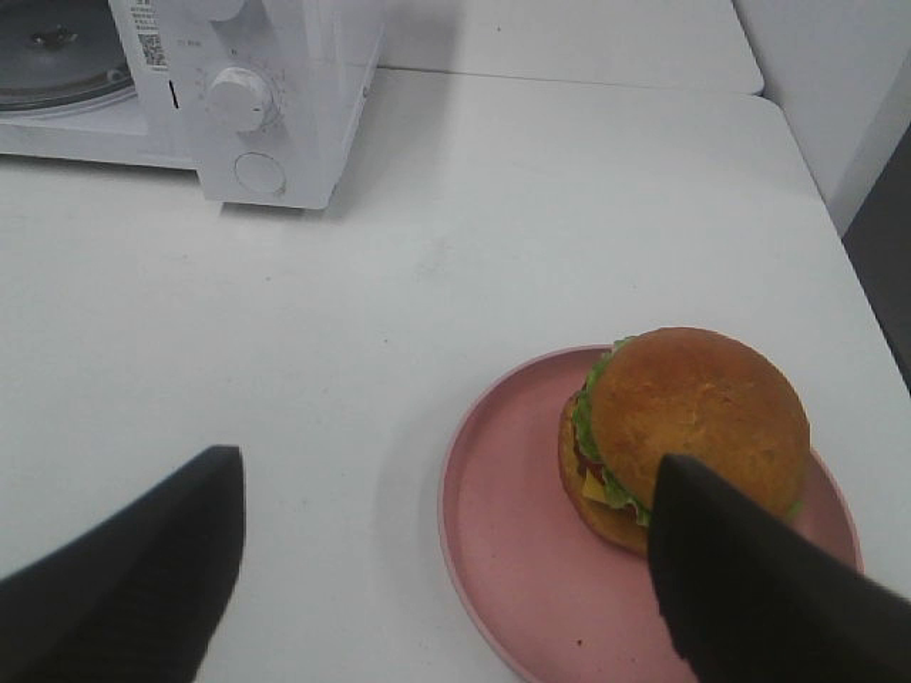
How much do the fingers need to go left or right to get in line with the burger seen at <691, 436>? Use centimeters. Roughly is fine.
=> Right 10 cm.
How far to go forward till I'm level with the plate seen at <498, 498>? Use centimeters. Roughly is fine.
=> Roughly 22 cm.
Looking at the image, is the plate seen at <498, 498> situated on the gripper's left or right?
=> Right.
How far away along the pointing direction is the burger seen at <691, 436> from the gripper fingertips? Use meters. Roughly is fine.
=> Roughly 0.16 m.
